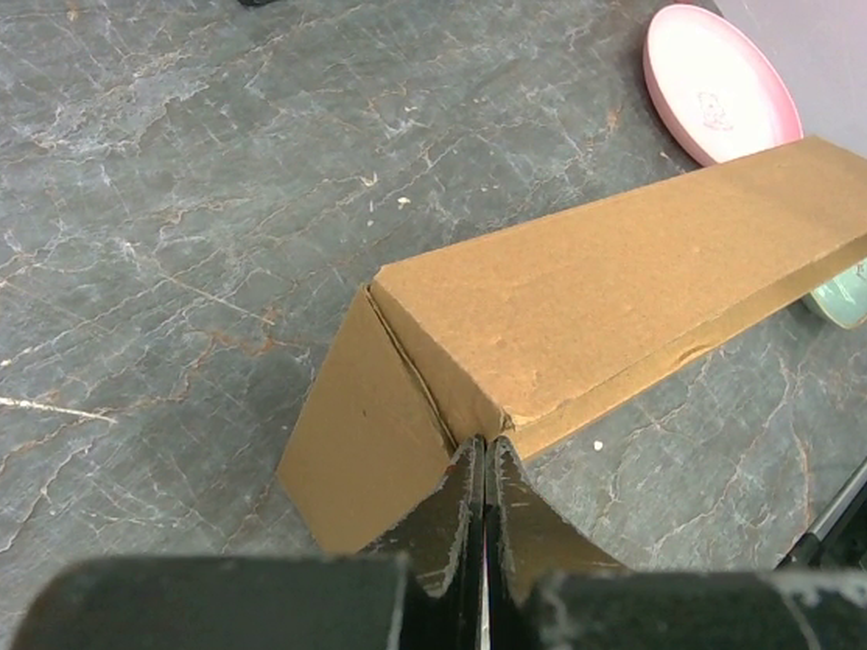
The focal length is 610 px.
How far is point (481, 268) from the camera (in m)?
0.171
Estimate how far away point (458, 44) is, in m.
0.461
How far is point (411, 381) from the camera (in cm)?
16.2
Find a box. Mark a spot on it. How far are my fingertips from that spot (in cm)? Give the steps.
Where the fingertips would meet: pixel (485, 451), depth: about 14.9 cm
Box: pixel (523, 330), depth: about 15.8 cm
Forward = object depth - fingertip depth = 15.8 - 14.9 = 0.9 cm
Right of the fingertips: about 1.0 cm
Down from the fingertips: about -3.0 cm
Total distance = sqrt(forward^2 + right^2 + down^2) = sqrt(0.9^2 + 1.0^2 + (-3.0)^2) = 3.3 cm
